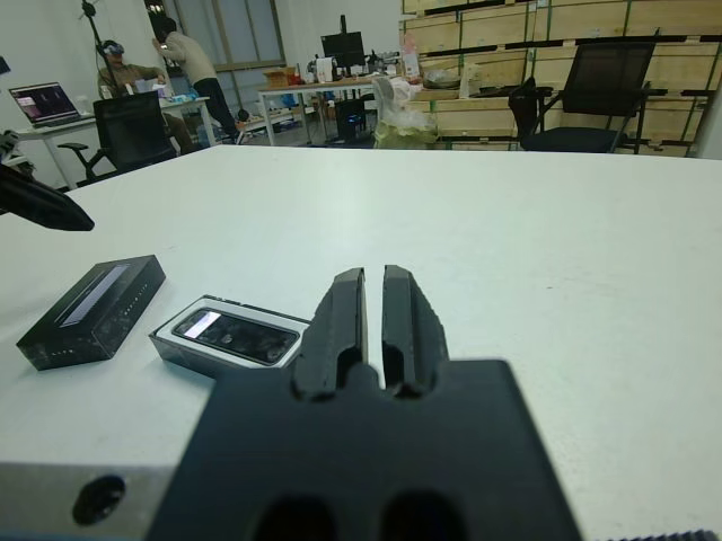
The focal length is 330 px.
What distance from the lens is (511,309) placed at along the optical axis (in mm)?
240

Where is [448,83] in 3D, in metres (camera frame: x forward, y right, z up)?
(2.840, 0.645, 1.749)

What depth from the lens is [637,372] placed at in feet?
0.605

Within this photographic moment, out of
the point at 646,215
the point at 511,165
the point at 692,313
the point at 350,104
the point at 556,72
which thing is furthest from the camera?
the point at 350,104

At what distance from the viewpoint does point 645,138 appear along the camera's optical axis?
83.76 inches

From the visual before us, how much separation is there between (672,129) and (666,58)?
16.30 inches

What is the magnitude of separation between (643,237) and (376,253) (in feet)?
0.827

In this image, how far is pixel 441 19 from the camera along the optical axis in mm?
2725

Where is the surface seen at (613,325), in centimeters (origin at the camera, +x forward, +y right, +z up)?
(21.8, 15.7, -2.3)

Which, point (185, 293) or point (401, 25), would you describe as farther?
point (401, 25)

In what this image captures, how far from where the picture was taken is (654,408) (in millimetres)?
165

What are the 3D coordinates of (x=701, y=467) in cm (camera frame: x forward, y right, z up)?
(13.8, 14.1, -7.6)

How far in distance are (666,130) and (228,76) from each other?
4.526 meters

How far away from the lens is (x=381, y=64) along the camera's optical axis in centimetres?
348.8

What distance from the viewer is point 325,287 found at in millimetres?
285

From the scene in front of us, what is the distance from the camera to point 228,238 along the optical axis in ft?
1.286

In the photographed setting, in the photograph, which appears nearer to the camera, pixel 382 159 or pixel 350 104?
pixel 382 159

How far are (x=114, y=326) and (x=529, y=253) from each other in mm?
341

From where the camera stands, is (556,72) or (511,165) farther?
(556,72)

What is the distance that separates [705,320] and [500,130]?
268.8 centimetres

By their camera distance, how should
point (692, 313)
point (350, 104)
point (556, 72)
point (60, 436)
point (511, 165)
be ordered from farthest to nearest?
1. point (350, 104)
2. point (556, 72)
3. point (511, 165)
4. point (692, 313)
5. point (60, 436)

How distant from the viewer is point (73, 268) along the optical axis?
0.360 meters

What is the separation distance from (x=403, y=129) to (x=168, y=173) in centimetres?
217.2
